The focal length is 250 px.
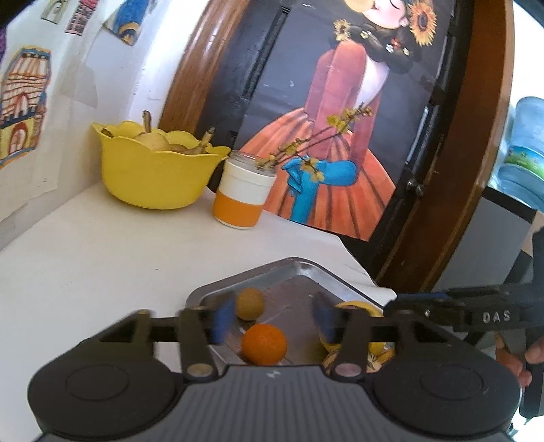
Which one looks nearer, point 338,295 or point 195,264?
point 195,264

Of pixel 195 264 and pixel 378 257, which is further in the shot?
pixel 378 257

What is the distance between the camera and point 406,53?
621 millimetres

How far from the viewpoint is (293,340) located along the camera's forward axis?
20.8 cm

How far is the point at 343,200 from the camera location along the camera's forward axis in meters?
0.822

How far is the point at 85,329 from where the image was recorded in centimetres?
12.8

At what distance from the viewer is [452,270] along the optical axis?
26.48 inches

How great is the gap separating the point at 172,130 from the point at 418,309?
18.54 inches

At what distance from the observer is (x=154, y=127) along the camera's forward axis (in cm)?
41.2

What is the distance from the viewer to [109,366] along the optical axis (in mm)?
52

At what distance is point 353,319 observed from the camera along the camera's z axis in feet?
0.303

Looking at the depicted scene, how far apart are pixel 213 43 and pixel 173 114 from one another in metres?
0.157

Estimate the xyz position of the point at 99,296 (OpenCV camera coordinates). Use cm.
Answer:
(-13.8, 4.9, 16.1)

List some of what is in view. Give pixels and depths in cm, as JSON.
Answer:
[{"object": "small brown fruit", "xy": [250, 303], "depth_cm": 20.4}, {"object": "white-and-orange jar", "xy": [243, 193], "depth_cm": 35.6}, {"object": "yellow bowl", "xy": [153, 173], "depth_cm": 27.1}, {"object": "metal tray", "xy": [306, 272], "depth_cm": 31.8}]

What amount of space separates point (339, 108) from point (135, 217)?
648mm

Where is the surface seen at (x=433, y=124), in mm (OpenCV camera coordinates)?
(624, -431, 771)

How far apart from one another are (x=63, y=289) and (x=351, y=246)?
2.970ft

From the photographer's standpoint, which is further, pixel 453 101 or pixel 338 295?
pixel 453 101
